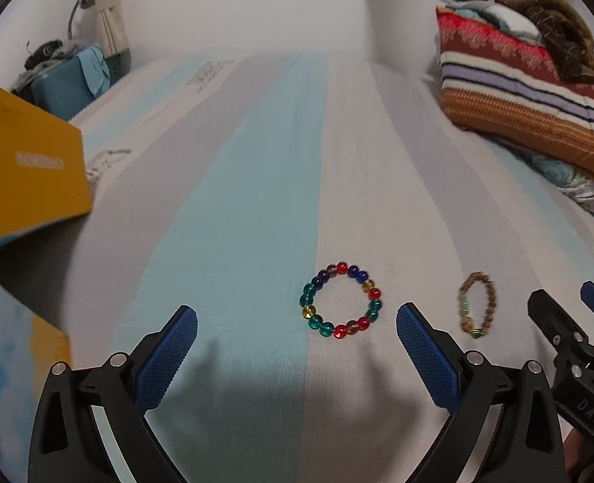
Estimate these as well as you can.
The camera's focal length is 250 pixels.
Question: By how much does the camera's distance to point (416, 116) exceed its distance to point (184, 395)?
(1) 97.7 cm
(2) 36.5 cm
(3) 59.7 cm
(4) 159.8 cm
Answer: (2)

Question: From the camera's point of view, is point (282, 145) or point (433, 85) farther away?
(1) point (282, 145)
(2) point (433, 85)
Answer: (2)

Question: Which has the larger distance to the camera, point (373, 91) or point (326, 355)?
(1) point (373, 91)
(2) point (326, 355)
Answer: (1)

